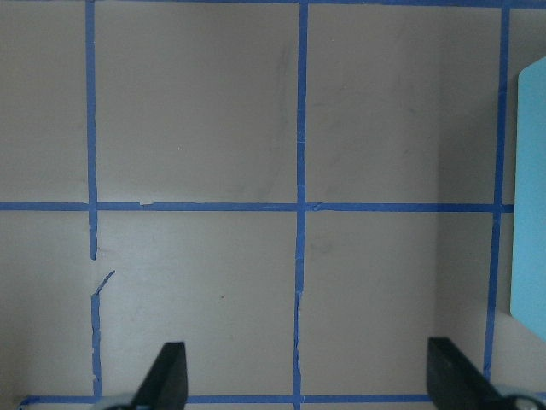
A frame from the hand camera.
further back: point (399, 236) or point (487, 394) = point (399, 236)
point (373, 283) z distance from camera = 19.0 in
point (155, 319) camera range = 18.9 in
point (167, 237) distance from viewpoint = 18.6 in
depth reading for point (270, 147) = 18.3 in
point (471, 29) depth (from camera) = 18.1 in
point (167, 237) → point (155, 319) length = 4.0 in
